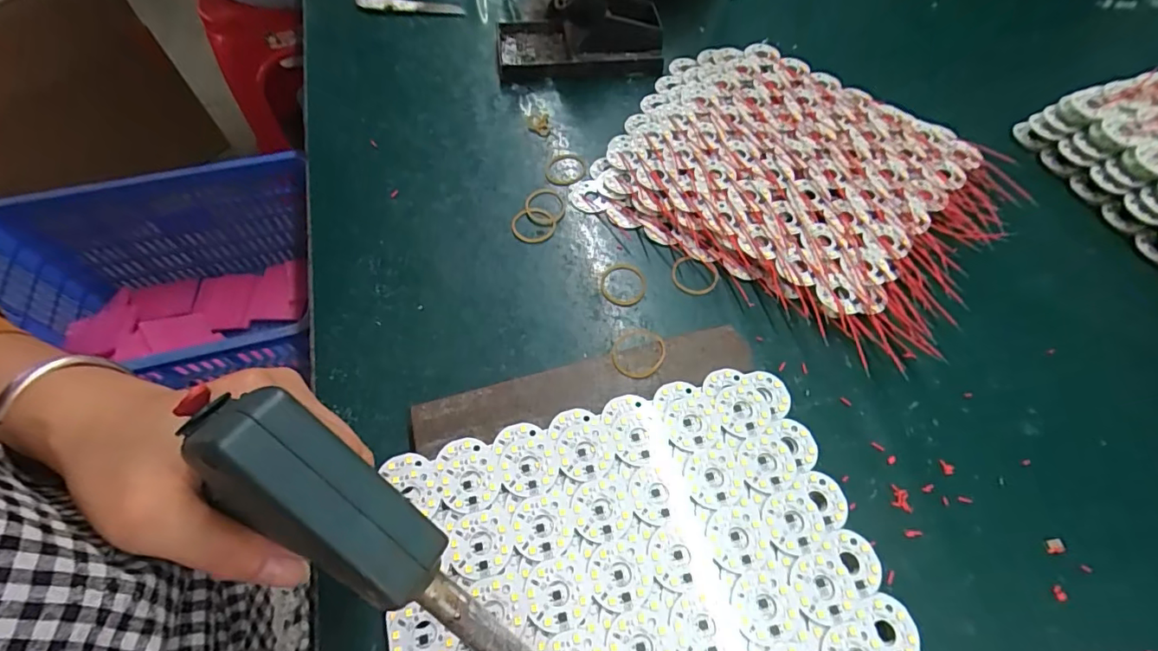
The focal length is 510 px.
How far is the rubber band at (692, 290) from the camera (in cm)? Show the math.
Endpoints: (670, 276), (720, 276)
Real size ~ 3.5 cm
Size in the image = 720 - 670 = 50 px
Depth = focal length * real size / size in the image = 510 * 3.5 / 50 = 35.7 cm
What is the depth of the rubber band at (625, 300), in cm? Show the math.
Endpoints: (598, 284), (647, 284)
Real size ~ 3.4 cm
Size in the image = 647 - 598 = 49 px
Depth = focal length * real size / size in the image = 510 * 3.4 / 49 = 35.4 cm
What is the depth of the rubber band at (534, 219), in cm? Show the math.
Endpoints: (510, 224), (558, 224)
Real size ~ 3.5 cm
Size in the image = 558 - 510 = 48 px
Depth = focal length * real size / size in the image = 510 * 3.5 / 48 = 37.2 cm
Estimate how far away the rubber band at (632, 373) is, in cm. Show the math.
Endpoints: (609, 353), (667, 353)
Real size ~ 3.5 cm
Size in the image = 667 - 609 = 58 px
Depth = focal length * real size / size in the image = 510 * 3.5 / 58 = 30.8 cm
